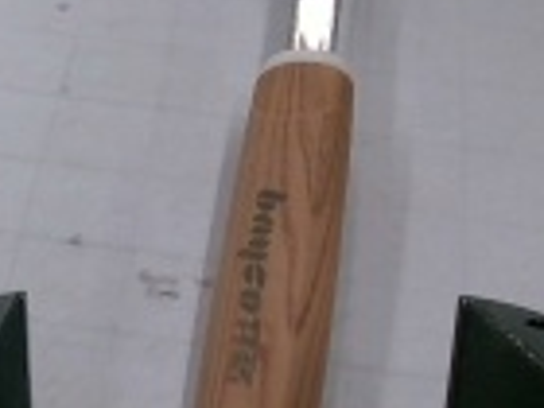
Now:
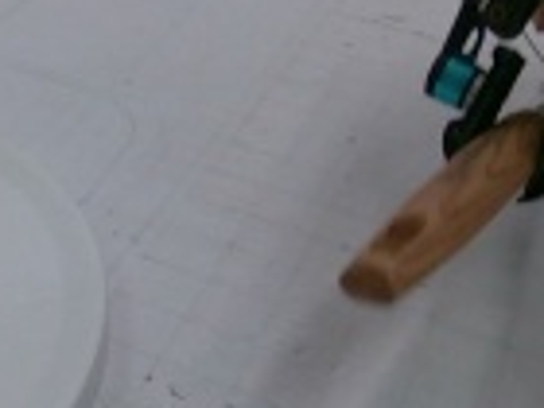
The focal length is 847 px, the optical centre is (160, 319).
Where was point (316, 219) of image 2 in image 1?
[24, 188]
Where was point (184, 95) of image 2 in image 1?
out of view
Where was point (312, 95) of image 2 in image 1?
out of view
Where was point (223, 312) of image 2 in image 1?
out of view
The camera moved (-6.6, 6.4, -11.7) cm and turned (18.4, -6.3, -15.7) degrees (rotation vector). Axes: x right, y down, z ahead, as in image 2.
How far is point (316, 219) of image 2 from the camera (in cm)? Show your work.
Same point in image 1: (24, 188)
Lens distortion: small
Without the rotation = (24, 188) rotated by (-18.4, 6.3, 15.7) degrees = (121, 440)
Parallax in y = 440 - 219 = 221 px
Pixels from centre = 440 - 319 = 121 px
Depth = (focal length * move down - pixels from centre * move ahead) / parallax = (847 * 6.4 - 121 * (-11.7)) / 221 = (5420.8 - (-1415.7)) / 221 = 6836.5 / 221 = 30.9 cm
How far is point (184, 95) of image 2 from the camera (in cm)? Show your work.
Same point in image 1: out of view, so can't triangulate
Estimated depth ≈ 36.3 cm
